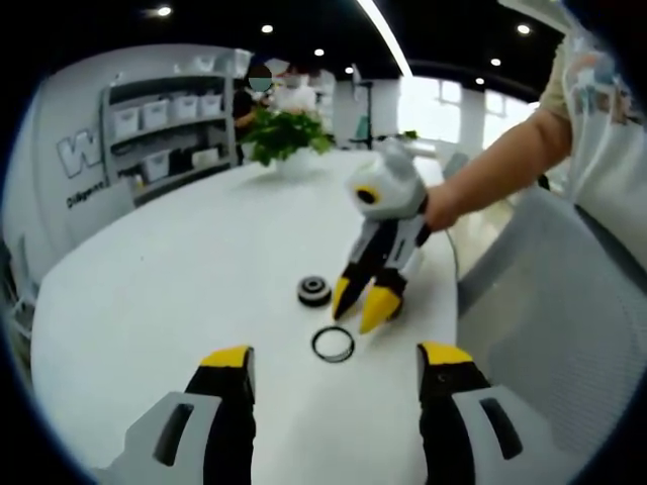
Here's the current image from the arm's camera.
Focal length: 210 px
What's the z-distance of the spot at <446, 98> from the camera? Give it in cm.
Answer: The depth is 344.2 cm.
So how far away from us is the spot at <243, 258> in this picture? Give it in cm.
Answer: Approximately 35.3 cm.
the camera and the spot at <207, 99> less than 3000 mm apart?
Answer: Yes.
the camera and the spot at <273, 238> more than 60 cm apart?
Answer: No.
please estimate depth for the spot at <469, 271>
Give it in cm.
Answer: About 27.9 cm.
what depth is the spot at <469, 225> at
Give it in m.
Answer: Maybe 2.197 m.
